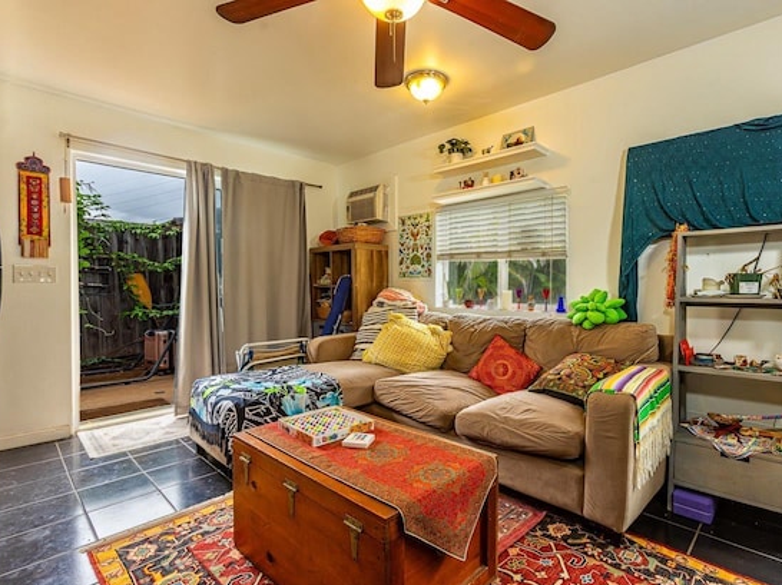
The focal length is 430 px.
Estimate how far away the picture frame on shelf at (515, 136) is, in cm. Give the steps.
Opposite edges: (500, 142), (535, 133)
Actual span ≈ 25.3 cm
Span in the image = √((535 − 500)² + (142 − 133)²) = 36 px
Distance = focal length × actual span / span in the image = 430 × 25.3 / 36 = 302.2 cm
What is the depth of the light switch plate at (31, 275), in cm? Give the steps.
Opposite edges: (11, 274), (56, 274)
Actual span ≈ 30.6 cm
Span in the image = 56 − 11 = 45 px
Distance = focal length × actual span / span in the image = 430 × 30.6 / 45 = 292.4 cm
